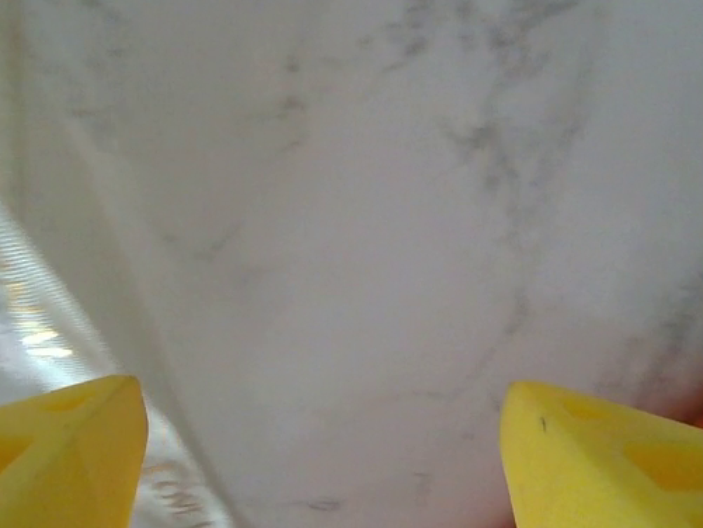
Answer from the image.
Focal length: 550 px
Along the camera's viewing axis, the point at x=627, y=304 is one hundred ninety millimetres out.
From where the picture was taken, the point at x=89, y=51 is about ninety-six millimetres away.
The z-distance from the camera to the point at x=413, y=103 is one hundred twenty-three millimetres.
In this image, the depth of the point at x=41, y=166 is roughly one hundred four millimetres.
Measured point to point, the point at x=89, y=51 and the point at x=413, y=103 are sixty-eight millimetres apart.
The point at x=532, y=223 lies at roughly one hundred fifty-six millimetres from the camera.
The estimated distance from the point at x=264, y=209 to the point at x=41, y=166 is forty-seven millimetres.
In this photo, of the point at x=264, y=209 and the point at x=163, y=84, the more distant one is the point at x=264, y=209.
